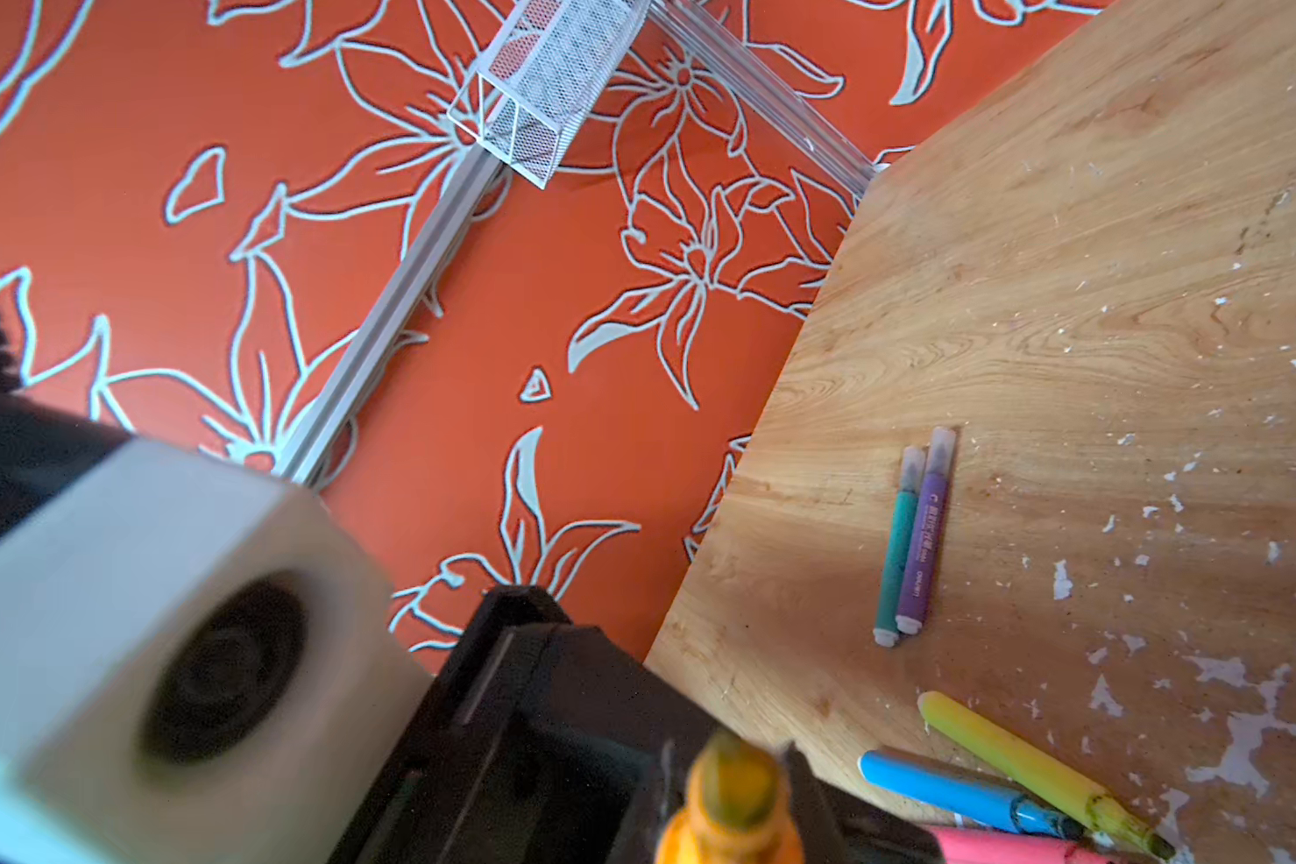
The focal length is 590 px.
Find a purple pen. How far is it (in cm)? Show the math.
Position in the image: (931, 504)
Edges: (907, 634), (946, 428)
Span in pixels = √((946 − 907)² + (634 − 428)²) = 210 px
True span ≈ 13.6 cm
Distance = focal length × true span ÷ span in pixels = 590 × 13.6 ÷ 210 = 38.2 cm
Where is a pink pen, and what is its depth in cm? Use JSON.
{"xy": [1030, 859], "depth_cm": 22.8}
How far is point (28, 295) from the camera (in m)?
0.540
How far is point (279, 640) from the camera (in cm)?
7.5
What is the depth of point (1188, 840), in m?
0.201
